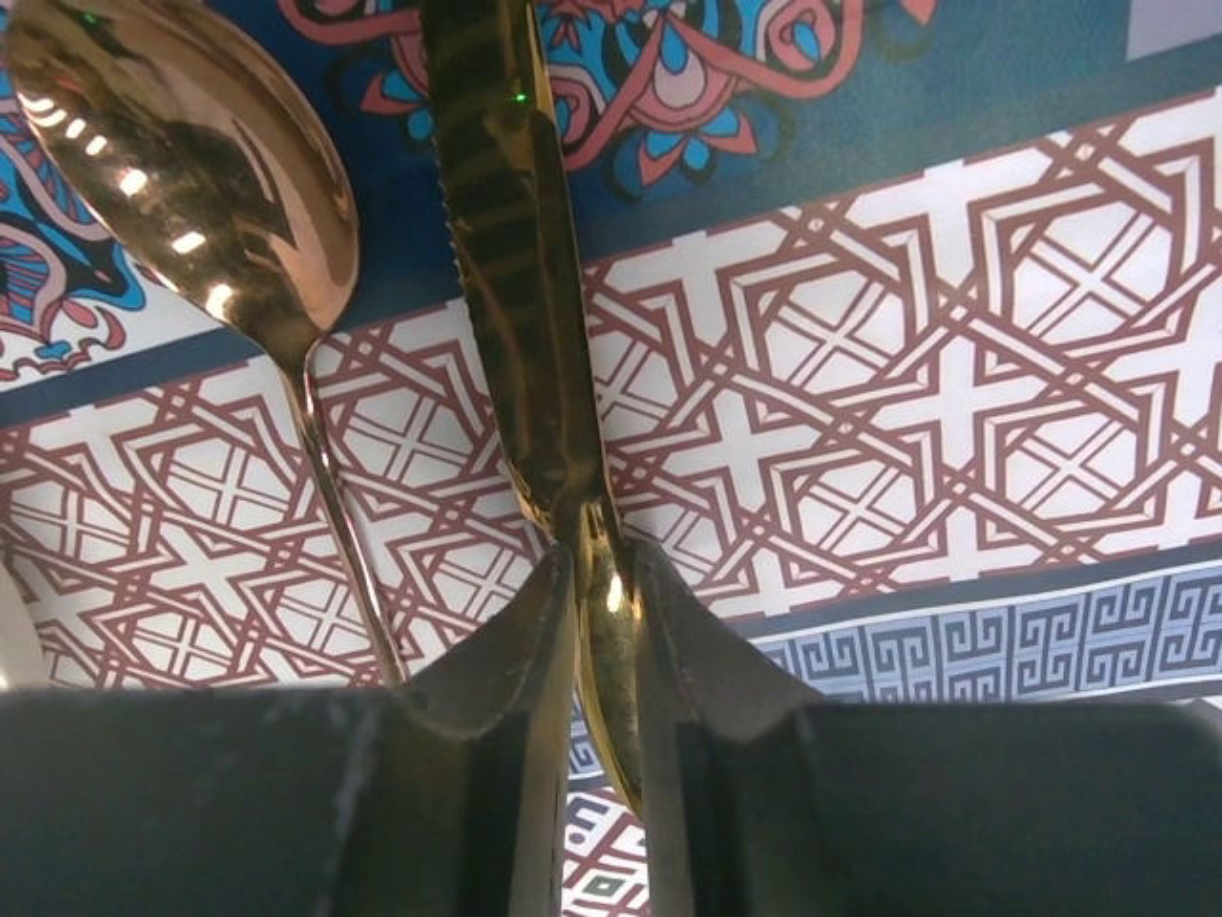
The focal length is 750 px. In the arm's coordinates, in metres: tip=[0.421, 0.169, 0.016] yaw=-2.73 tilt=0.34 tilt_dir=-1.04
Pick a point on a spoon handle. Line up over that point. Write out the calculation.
Spoon handle: at (298, 383)
Where the gripper would land: (606, 556)
Error right in the image: about -0.053 m
Error up in the image: about 0.038 m
Image right, in the arm's axes = (cos(yaw), sin(yaw)) = (cos(-2.73), sin(-2.73)) = (-0.916, -0.400)
Image up, in the arm's axes = (-sin(yaw), cos(yaw)) = (0.400, -0.916)
Move = error right * image right + error up * image up = -0.053 * (-0.916, -0.400) + 0.038 * (0.400, -0.916) = (0.064, -0.014) m
Goal = tip + move = (0.421, 0.169) + (0.064, -0.014) = (0.485, 0.155) m
Length of the move = sqrt(0.064^2 + (-0.014)^2) = 0.066 m
Lined up before moving (within 0.02 m)? 0.066 >= 0.02, so no
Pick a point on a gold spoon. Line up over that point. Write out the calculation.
Gold spoon: at (180, 132)
Where the gripper would land: (606, 556)
Error right in the image: about -0.049 m
Error up in the image: about 0.082 m
Image right, in the arm's axes = (cos(yaw), sin(yaw)) = (cos(-2.73), sin(-2.73)) = (-0.916, -0.400)
Image up, in the arm's axes = (-sin(yaw), cos(yaw)) = (0.400, -0.916)
Move = error right * image right + error up * image up = -0.049 * (-0.916, -0.400) + 0.082 * (0.400, -0.916) = (0.078, -0.056) m
Goal = tip + move = (0.421, 0.169) + (0.078, -0.056) = (0.499, 0.113) m
Length of the move = sqrt(0.078^2 + (-0.056)^2) = 0.096 m
Lined up before moving (within 0.02 m)? 0.096 >= 0.02, so no
